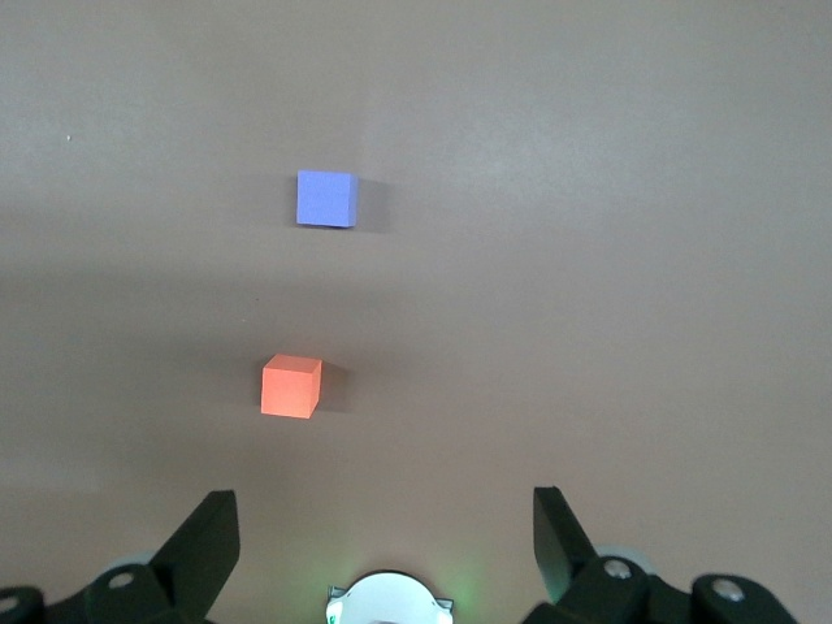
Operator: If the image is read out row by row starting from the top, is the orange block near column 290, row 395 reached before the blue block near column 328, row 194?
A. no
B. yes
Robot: A
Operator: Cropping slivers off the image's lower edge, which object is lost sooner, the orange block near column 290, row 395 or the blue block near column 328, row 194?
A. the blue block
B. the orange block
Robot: B
